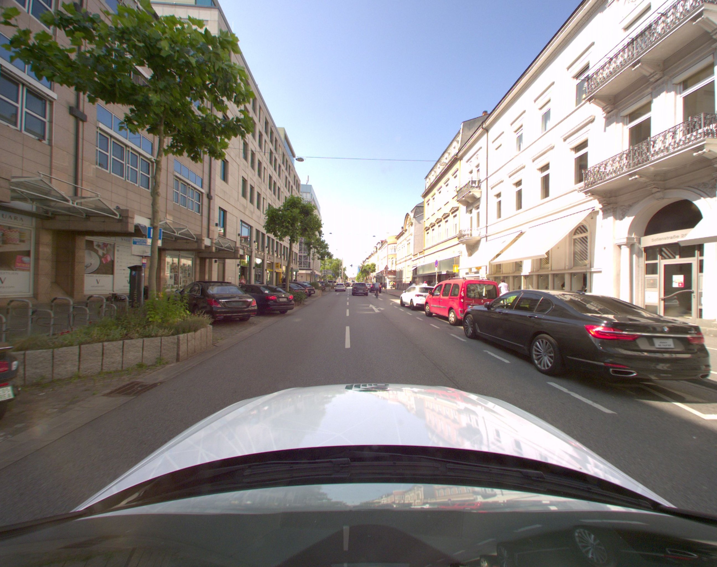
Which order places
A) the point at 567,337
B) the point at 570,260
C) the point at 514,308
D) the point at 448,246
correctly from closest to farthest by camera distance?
the point at 567,337
the point at 514,308
the point at 570,260
the point at 448,246

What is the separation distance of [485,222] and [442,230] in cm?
1082

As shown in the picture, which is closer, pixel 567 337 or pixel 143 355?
pixel 567 337

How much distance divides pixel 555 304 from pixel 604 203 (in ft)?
34.3

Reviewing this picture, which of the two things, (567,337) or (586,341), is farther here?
(567,337)

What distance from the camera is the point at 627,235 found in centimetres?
1088

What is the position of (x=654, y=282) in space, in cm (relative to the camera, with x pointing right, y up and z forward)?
(1132, -1, 1045)

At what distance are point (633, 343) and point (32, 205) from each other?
1612cm

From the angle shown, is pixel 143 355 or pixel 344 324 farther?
pixel 344 324

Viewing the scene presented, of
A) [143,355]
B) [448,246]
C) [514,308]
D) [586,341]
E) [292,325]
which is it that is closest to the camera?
[586,341]

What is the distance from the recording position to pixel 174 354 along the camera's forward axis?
17.3 feet

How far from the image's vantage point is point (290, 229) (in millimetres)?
16723

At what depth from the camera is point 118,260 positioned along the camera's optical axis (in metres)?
14.5

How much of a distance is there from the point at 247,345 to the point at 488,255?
16470 millimetres

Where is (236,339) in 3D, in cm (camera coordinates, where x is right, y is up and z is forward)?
(-355, -159, 750)

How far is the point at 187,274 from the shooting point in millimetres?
21399

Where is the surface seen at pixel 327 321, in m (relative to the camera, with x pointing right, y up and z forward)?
(-1.42, -1.54, 10.46)

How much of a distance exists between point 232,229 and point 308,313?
1973cm

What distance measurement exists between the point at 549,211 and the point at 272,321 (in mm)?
15652

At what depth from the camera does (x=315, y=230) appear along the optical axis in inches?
715

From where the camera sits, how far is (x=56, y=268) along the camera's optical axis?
1192 cm

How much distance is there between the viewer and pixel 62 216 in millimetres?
10797

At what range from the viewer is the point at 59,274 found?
12.0 meters
